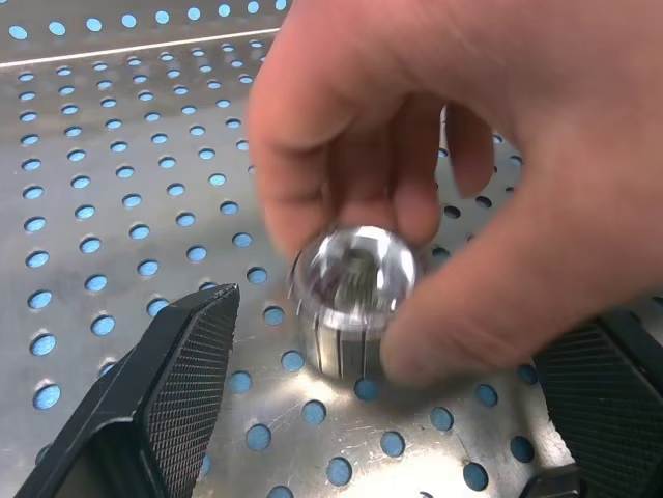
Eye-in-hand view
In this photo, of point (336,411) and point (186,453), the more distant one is point (336,411).
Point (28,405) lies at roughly 0.107 m from the camera.
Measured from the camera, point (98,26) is 0.212 m away.
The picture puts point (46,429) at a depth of 0.104 m.
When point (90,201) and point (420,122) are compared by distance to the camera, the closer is point (420,122).
